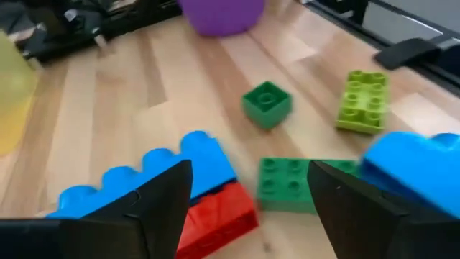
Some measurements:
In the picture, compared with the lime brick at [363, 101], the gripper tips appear lower.
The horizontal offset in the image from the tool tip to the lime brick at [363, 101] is 4 inches right.
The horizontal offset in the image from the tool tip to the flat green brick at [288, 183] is 1 inch right.
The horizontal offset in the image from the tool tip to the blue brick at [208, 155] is 1 inch left.
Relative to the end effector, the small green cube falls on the right.
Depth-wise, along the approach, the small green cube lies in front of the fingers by 4 inches.
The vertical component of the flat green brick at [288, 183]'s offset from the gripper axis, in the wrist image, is 1 inch down.
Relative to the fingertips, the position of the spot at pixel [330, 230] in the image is lower.
